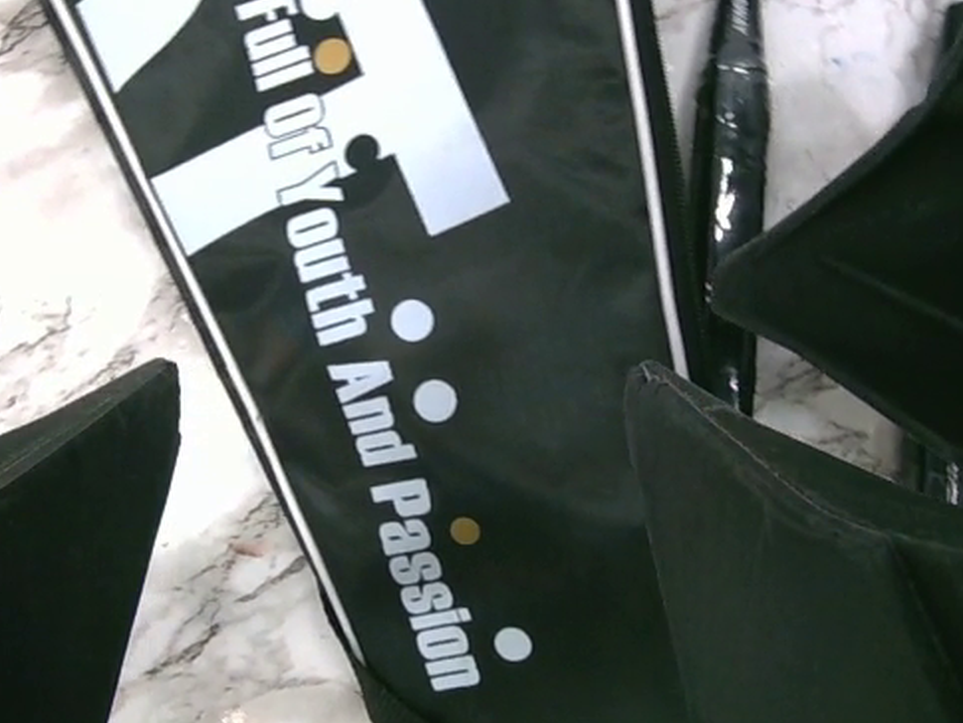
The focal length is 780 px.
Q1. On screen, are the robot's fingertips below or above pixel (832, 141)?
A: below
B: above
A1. A

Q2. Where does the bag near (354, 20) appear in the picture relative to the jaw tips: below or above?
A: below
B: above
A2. B

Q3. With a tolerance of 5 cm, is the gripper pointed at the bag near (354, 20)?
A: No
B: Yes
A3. B

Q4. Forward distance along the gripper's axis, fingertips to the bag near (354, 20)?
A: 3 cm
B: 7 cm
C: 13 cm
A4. C

